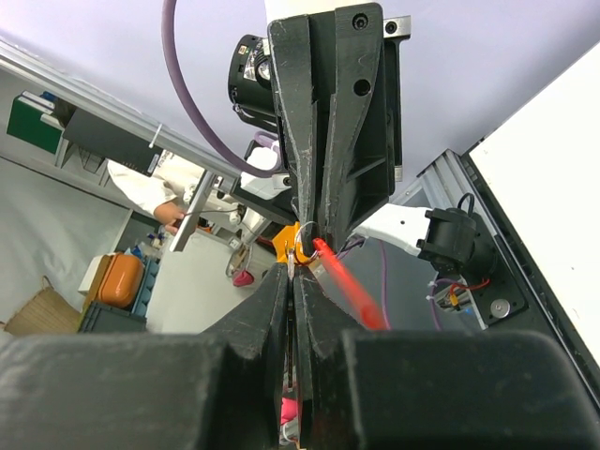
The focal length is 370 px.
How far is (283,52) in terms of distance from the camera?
7.17 inches

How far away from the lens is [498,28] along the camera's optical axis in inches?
24.46

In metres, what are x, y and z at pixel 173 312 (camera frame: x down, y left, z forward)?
(0.606, 0.845, 2.505)

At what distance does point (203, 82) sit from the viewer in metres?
0.677

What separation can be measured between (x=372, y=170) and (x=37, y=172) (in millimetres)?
3316

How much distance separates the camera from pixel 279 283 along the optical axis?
0.118 meters

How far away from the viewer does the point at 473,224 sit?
54.0cm

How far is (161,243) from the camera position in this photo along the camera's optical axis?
9.707 feet

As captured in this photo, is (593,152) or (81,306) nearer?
(593,152)

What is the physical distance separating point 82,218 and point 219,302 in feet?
4.095

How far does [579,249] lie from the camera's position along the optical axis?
0.495 m

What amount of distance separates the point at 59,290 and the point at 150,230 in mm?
869

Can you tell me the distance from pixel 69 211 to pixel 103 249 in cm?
39.2

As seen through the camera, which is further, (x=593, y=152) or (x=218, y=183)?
(x=218, y=183)

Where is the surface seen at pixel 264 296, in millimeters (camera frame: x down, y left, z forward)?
(21, 9, 105)

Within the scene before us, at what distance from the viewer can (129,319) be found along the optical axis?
7.249 feet

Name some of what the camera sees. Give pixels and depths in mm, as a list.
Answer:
- small silvery key (292,262): 138 mm

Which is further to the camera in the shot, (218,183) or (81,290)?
(81,290)
